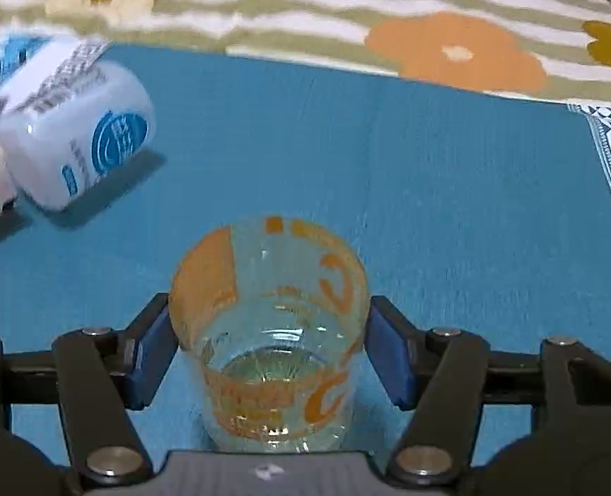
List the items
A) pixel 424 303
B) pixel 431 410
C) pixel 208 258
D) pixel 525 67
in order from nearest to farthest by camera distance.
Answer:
1. pixel 431 410
2. pixel 208 258
3. pixel 424 303
4. pixel 525 67

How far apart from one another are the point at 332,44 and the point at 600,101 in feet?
1.41

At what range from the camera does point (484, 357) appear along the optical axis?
0.09 metres

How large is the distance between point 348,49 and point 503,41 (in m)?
0.28

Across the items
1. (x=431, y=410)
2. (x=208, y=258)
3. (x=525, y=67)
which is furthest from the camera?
(x=525, y=67)

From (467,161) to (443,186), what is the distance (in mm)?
32

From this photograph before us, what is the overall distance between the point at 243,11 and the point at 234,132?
2.052 feet

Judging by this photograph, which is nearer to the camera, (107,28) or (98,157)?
(98,157)

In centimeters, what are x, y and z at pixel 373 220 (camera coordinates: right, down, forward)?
(3.6, -1.5, 28.0)

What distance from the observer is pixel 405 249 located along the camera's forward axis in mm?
267

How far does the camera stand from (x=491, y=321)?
9.40 inches

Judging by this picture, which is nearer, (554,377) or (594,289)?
(554,377)

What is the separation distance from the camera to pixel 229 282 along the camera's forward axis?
0.496 feet

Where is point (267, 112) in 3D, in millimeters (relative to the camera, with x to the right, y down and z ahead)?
(-25, -90, 342)

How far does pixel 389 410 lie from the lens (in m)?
0.20

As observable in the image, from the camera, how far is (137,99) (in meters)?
0.27

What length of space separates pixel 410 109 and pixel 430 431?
0.31 meters

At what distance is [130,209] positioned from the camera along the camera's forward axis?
278mm

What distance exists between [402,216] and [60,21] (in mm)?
835

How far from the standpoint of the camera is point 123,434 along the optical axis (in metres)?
0.07

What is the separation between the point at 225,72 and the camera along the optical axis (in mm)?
378

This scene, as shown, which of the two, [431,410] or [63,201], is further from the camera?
[63,201]

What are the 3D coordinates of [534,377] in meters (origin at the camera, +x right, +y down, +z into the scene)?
(0.043, 0.025, 0.091)
